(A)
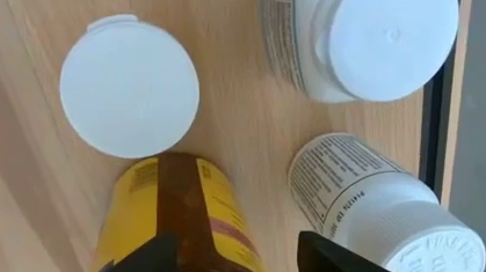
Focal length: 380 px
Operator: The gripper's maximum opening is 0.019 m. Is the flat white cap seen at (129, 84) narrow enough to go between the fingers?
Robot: Nope.
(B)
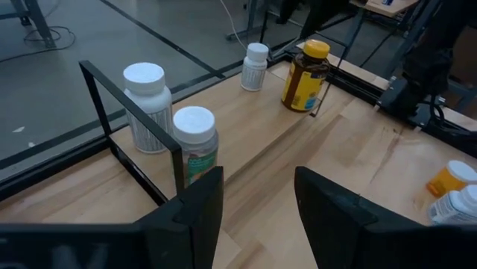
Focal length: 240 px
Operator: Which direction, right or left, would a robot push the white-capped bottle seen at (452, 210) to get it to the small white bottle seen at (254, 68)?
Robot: Left.
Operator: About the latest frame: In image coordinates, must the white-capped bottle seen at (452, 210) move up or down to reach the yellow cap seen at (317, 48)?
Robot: Up.
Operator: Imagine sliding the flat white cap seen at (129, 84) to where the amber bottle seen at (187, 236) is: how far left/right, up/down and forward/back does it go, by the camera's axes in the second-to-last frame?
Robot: Right by 0.018 m, then down by 0.050 m, then forward by 0.008 m.
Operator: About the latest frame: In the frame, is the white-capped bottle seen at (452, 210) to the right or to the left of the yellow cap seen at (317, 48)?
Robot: Right.
